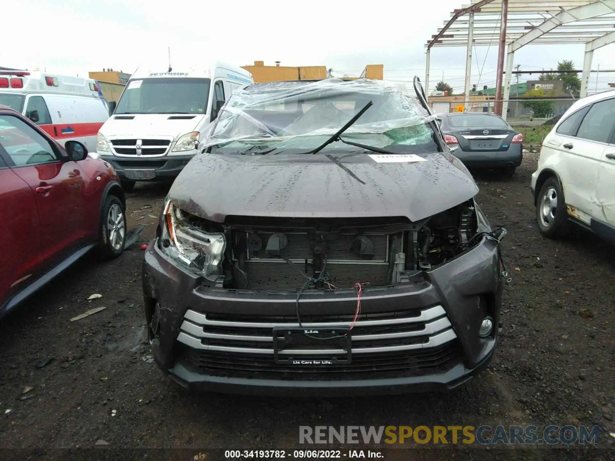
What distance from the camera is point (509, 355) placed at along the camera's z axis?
3.00 meters

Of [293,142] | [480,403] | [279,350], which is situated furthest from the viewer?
[293,142]

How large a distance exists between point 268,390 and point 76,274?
3.34 meters

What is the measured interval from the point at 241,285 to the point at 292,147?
1321 millimetres

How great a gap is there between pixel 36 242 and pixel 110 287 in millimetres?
977

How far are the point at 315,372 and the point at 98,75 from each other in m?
35.4

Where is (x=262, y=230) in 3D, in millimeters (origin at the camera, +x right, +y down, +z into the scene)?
(-236, 1, 2332)

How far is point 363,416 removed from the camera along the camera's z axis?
8.09ft

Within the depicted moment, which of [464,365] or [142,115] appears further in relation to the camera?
[142,115]

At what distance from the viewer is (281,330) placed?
2.03 m

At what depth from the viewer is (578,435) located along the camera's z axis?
2.30 m

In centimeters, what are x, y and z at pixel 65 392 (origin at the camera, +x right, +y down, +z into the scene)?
(-149, 100, 271)

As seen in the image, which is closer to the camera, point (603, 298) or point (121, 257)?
point (603, 298)

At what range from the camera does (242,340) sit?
2066 millimetres

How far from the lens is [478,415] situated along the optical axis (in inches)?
96.7

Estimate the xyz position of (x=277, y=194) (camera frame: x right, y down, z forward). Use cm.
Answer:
(-16, -19, 235)

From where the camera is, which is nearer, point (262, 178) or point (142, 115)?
point (262, 178)

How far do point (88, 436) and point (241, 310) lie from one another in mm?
1156

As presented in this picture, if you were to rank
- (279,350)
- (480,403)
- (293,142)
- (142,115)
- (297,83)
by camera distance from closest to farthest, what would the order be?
(279,350) < (480,403) < (293,142) < (297,83) < (142,115)

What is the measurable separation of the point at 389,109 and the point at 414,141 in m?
0.47

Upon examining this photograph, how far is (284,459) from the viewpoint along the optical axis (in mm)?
2199

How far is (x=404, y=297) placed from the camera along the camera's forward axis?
202cm

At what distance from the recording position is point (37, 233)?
3424mm
